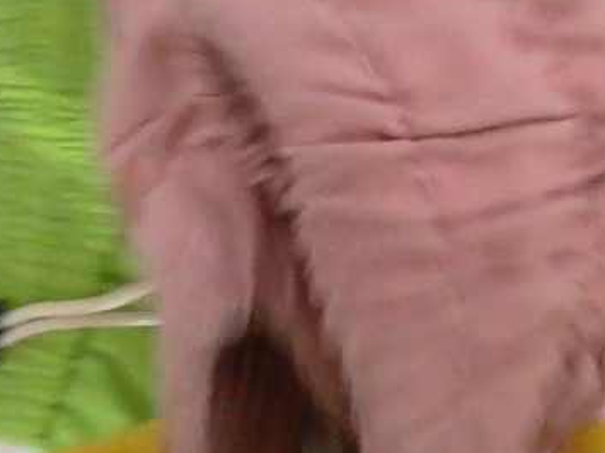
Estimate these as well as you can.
What is the Euclidean distance between point (183, 447) and point (7, 218)? I need it in mm. A rough figure will do.

199 mm

Tell me the distance between the camera and point (183, 447). I need it in mm. A rough figure will do.

Its depth is about 83 mm.

Work out how far point (24, 344) is from point (69, 38). I need it in mm. A rough figure will do.

~113 mm

Depth to point (72, 150), please. I need it in mm. A rough figure will do.

I'd estimate 245 mm.

Estimate how far point (36, 395) lies from point (72, 150) in the physical scene. I need it in mm. A rough figure will do.

93 mm

distance camera point (69, 38)
I need it in mm. A rough figure will do.

Depth: 231 mm.

Estimate the camera's range to point (7, 218). I need it in mm. A rough figure will do.

257 mm.

depth of point (4, 113)
I need it in mm. A rough figure will do.

The camera is 242 mm from point (4, 113).

